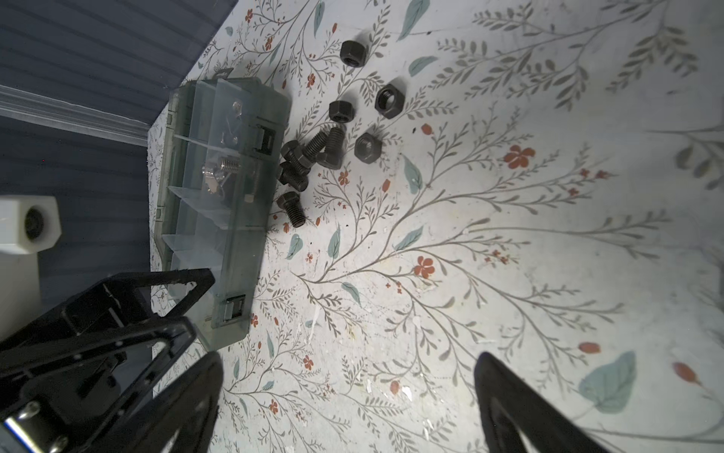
Is it more than 490 mm in a straight line from the gripper's fingertips to the winged nut at (213,176)? Return JSON. Answer: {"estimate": false}
Which side should the organizer box at (231,235) be moved toward, right or left in this photo, to come in line with the gripper? Return JSON. Answer: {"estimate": "right"}
Is a 90 mm forward movement of the gripper going to undershoot the organizer box at (231,235) with the fingertips? Return JSON. Answer: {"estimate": true}
